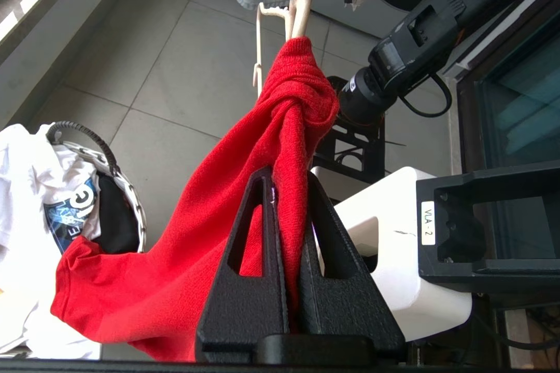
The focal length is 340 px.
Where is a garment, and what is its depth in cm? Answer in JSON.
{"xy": [33, 172], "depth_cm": 60.3}
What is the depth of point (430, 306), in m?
0.281
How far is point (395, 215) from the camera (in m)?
0.328
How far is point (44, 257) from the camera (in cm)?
55.6
